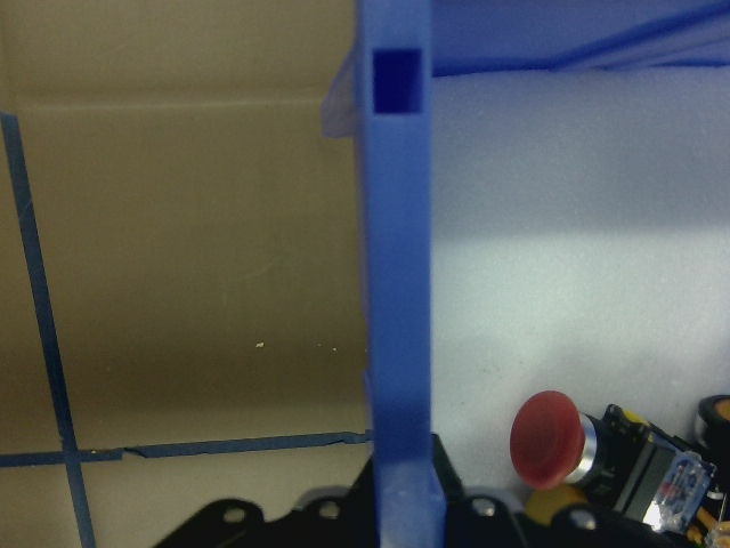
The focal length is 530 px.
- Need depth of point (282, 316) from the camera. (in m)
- Approximately 0.358 meters
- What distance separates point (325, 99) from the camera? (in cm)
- Approximately 32.3 centimeters
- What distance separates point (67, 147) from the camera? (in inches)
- Approximately 12.7 inches
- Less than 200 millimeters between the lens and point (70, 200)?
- No
